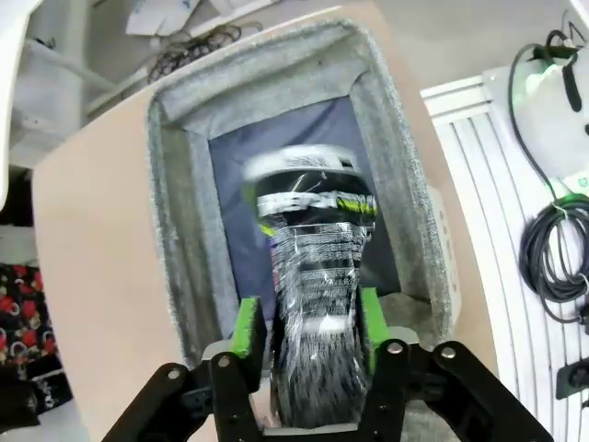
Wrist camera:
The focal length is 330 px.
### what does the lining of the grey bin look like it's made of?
soft grey fabric

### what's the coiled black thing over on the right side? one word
cable

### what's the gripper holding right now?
it's holding a shiny black package with white print and a pale end.

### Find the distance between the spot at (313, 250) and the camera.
0.126 metres

